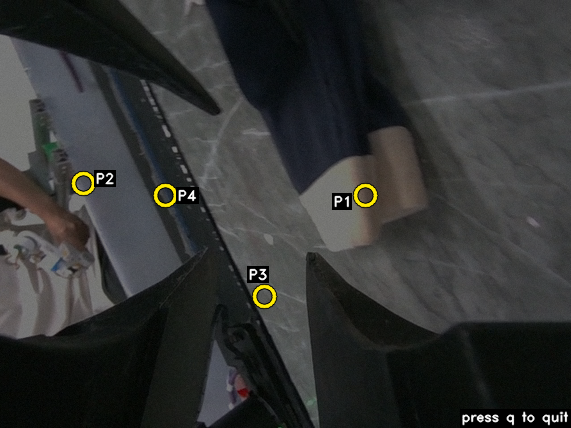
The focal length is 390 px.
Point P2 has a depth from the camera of 76.0 cm.
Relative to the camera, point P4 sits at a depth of 41.9 cm.
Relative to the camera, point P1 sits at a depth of 15.6 cm.
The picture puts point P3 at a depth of 33.2 cm.
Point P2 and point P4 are 44.0 cm apart.
